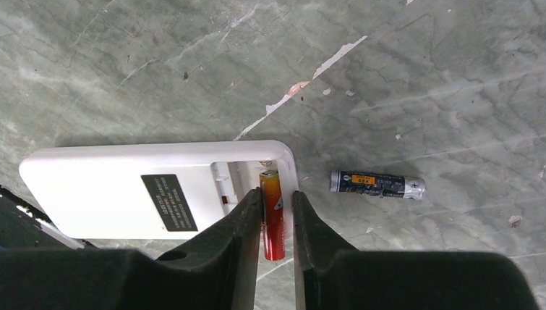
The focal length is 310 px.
Depth reading at pixel (x=38, y=140)? 17.2 cm
Depth of pixel (x=343, y=258) from the viewer? 3.4 cm
What's the z-distance of pixel (x=166, y=225) from the camera? 16.3 cm
I want the one farther from the camera, pixel (x=373, y=225) or pixel (x=390, y=77). pixel (x=373, y=225)
So is pixel (x=158, y=19) further from the camera than 9 cm, would you say? (yes/no) yes
